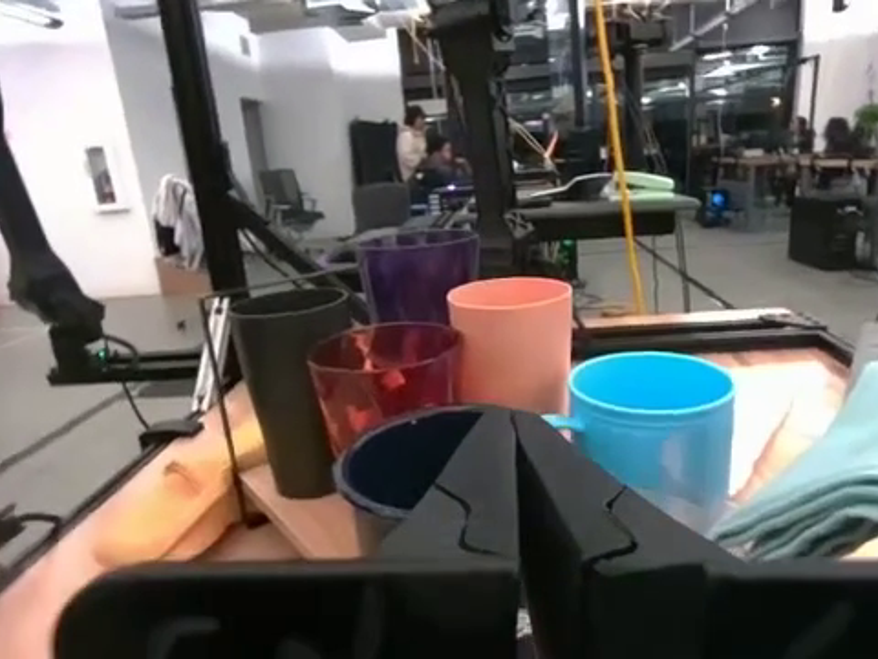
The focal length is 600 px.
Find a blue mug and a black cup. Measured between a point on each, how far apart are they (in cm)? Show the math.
Blue mug: pixel (648, 421), depth ≈ 28.0 cm
Black cup: pixel (282, 321), depth ≈ 36.1 cm
Difference in the image plane ≈ 20.3 cm
Depth difference = 36.1 - 28.0 = 8.1 cm
Straight-line distance = √(difference in the image plane² + depth difference²) = √(20.3² + 8.1²) = 21.9 cm
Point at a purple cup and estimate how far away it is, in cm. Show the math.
Pixel: (417, 264)
Opposite edges: (361, 276), (476, 276)
Size in the image = 476 - 361 = 115 px
Real size ≈ 8.0 cm
Depth = focal length · real size / size in the image = 600 · 8.0 / 115 = 41.7 cm
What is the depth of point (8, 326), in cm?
479.5
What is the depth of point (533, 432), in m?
0.095
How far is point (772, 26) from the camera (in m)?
5.407
